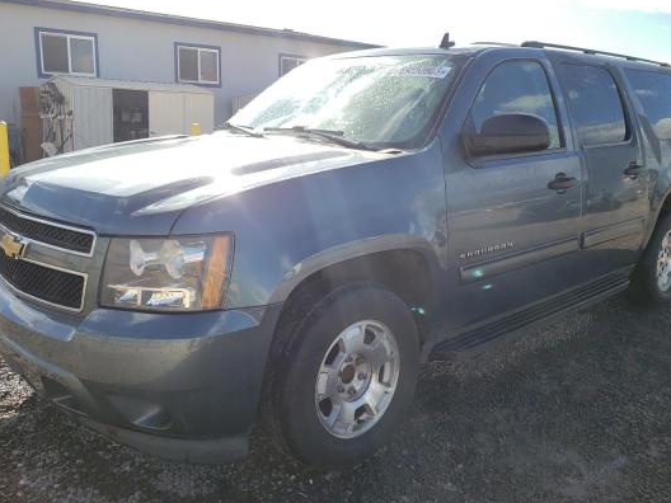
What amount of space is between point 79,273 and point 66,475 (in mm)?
974

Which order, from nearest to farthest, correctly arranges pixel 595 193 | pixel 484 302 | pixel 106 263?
1. pixel 106 263
2. pixel 484 302
3. pixel 595 193

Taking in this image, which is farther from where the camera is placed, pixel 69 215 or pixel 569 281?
pixel 569 281

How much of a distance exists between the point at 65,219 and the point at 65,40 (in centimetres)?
1500

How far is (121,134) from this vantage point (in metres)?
15.3

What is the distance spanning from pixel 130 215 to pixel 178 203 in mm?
170

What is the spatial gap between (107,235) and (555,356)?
302 centimetres

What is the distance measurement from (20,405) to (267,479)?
142 centimetres

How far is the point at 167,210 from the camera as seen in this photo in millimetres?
2119

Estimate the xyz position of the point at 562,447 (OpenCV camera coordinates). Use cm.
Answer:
(111, 96, 287)

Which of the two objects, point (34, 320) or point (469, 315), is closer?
point (34, 320)

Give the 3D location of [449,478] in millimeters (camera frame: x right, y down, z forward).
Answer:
(506, 1004, 2629)

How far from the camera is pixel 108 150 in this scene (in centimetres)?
317

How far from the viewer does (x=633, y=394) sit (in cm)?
341

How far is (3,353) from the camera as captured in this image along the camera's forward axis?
2566mm

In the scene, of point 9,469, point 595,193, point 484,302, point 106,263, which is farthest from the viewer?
point 595,193

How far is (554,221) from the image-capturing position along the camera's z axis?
3.37 m

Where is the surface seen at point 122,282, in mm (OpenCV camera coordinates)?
(-748, 108, 2120)

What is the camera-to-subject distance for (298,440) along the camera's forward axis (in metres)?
2.39

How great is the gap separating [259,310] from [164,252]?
39 centimetres

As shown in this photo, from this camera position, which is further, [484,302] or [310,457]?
[484,302]

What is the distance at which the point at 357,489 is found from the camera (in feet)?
8.38

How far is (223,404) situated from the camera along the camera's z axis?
7.11 ft
